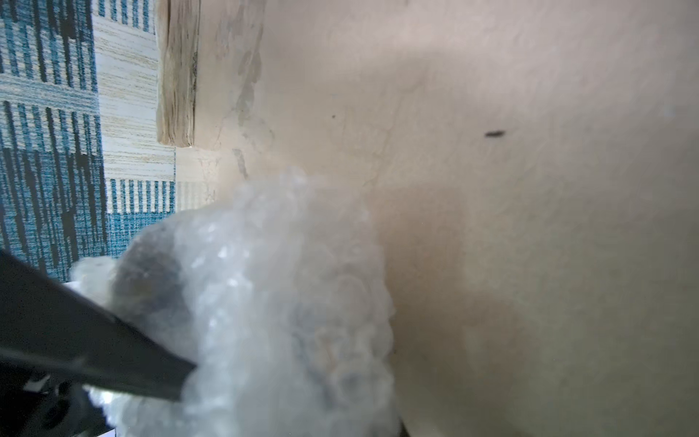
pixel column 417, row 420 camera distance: 9.5 cm.
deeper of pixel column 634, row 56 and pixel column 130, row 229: Pixel column 130, row 229.
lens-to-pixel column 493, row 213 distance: 7.2 cm.
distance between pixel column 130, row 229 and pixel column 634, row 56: 73.0 cm.
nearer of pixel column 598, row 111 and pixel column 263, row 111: Pixel column 598, row 111.
